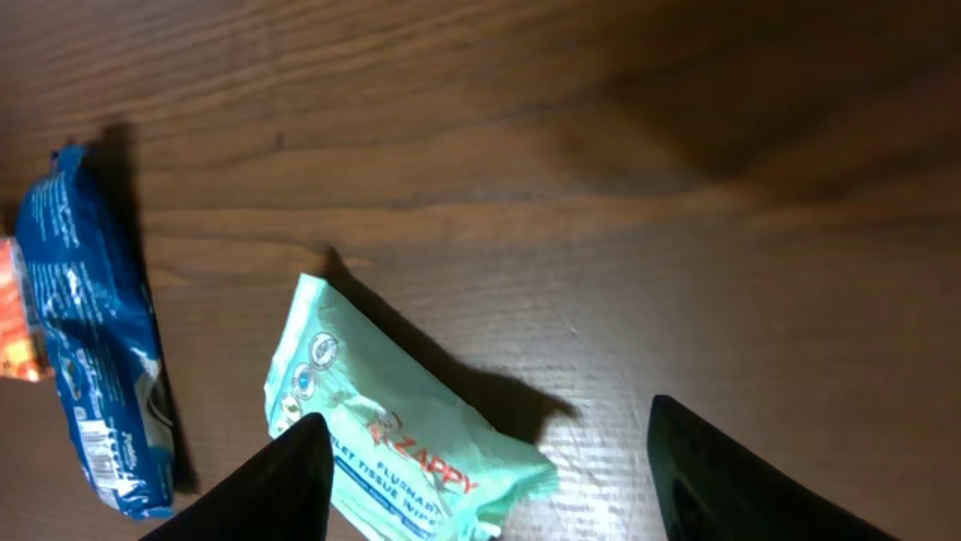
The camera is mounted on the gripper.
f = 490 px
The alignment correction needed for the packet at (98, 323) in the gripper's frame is 18 cm to the left and 5 cm down.
